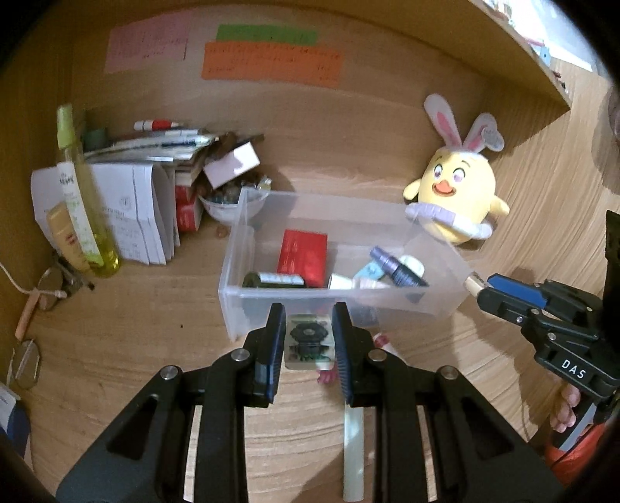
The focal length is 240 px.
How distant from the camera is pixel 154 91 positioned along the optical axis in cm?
24.1

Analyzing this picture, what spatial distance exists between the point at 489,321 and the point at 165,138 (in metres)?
0.502

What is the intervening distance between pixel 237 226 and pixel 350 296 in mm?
122

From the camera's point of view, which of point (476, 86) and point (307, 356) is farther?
point (476, 86)

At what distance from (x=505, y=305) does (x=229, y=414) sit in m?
0.176

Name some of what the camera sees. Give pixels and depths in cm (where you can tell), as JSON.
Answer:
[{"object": "bowl", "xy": [231, 209]}, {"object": "red packet", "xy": [302, 254], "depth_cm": 28.2}, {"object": "yellow-green spray bottle", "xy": [83, 217]}, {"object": "pale stick", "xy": [353, 453]}, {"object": "clear plastic bin", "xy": [248, 217]}, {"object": "dark purple bottle", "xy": [399, 271], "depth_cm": 27.1}]

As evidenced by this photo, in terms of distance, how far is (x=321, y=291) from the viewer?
17.6cm

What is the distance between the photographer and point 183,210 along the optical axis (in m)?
0.279

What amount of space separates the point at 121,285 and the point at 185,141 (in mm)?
191

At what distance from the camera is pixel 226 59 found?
24.6 centimetres

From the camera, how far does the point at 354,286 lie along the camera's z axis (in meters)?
0.259

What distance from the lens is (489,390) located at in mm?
182

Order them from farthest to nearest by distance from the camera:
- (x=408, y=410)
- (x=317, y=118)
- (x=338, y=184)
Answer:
(x=338, y=184), (x=317, y=118), (x=408, y=410)

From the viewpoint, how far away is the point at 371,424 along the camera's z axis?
0.530 ft

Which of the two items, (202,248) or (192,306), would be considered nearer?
(192,306)

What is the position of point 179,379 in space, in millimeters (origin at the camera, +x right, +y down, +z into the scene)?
(-44, 44, 63)

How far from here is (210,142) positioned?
242 mm

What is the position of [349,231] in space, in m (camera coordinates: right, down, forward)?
(0.058, -0.027, 0.339)
